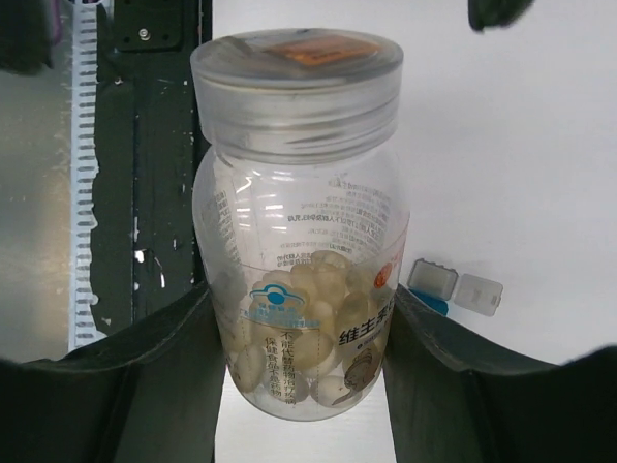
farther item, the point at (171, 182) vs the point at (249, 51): the point at (171, 182)
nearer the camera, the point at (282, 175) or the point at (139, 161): the point at (282, 175)
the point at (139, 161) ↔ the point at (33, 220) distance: 124 mm
